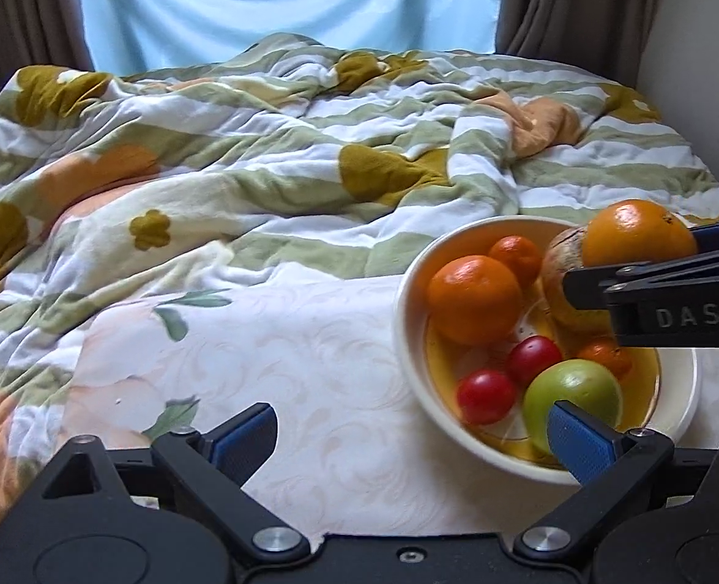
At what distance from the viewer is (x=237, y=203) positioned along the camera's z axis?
2.117 feet

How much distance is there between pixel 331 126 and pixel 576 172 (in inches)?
18.34

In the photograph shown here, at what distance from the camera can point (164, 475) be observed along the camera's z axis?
3.48 inches

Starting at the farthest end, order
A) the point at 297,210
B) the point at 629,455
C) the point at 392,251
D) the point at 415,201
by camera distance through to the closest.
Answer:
1. the point at 297,210
2. the point at 415,201
3. the point at 392,251
4. the point at 629,455

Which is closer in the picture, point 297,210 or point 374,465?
point 374,465

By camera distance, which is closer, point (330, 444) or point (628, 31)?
point (330, 444)

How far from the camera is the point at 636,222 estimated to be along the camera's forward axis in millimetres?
170

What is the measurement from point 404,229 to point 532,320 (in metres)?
0.297

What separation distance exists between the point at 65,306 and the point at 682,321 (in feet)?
2.229

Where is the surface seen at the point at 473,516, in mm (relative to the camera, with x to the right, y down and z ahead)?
(56, 116, 210)

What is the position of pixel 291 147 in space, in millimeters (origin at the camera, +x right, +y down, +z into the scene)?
(-114, -235, 714)

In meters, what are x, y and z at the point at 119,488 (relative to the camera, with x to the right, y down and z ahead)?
(-0.048, 0.037, 0.074)

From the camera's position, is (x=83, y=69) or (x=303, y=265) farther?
(x=83, y=69)

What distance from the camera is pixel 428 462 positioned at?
23.3 centimetres

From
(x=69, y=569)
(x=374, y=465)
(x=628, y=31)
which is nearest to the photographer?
(x=69, y=569)

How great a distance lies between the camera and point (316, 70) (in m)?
0.937

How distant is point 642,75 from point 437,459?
4.470 feet

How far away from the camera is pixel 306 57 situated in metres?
0.984

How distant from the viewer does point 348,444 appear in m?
0.243

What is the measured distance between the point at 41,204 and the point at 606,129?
1096mm

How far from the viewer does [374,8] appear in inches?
47.04

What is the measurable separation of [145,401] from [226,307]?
3.47 inches

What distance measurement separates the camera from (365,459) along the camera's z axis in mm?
236
